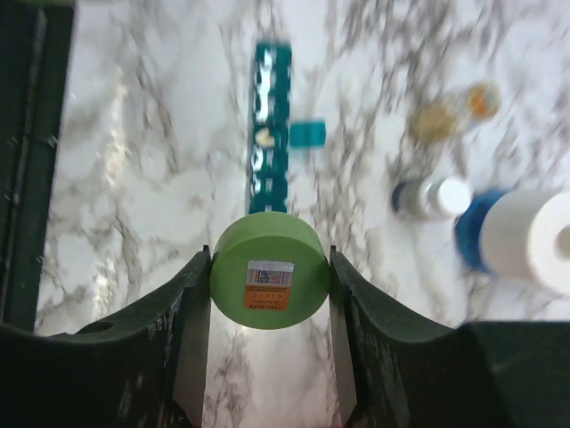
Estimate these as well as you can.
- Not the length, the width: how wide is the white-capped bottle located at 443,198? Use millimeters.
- Approximately 43mm
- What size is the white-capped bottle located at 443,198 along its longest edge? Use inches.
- Approximately 3.4in
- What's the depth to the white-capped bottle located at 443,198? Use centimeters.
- Approximately 34.4cm
